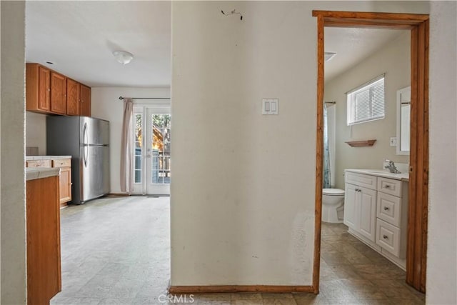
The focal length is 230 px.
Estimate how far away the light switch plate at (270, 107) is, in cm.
165.3
